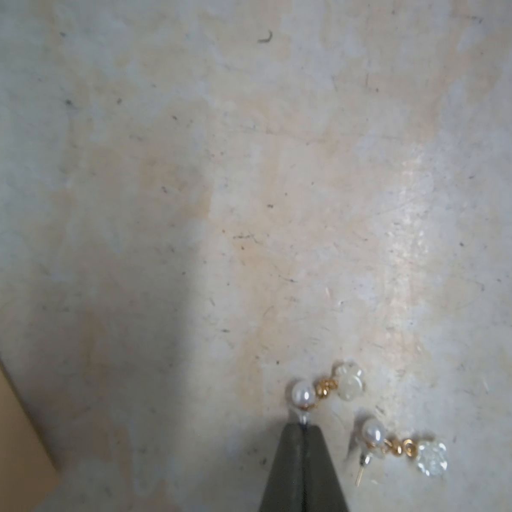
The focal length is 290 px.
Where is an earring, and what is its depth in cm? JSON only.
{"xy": [427, 452], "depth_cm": 9.5}
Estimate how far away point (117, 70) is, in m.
0.091
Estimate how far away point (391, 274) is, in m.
0.097
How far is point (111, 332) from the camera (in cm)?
9.1
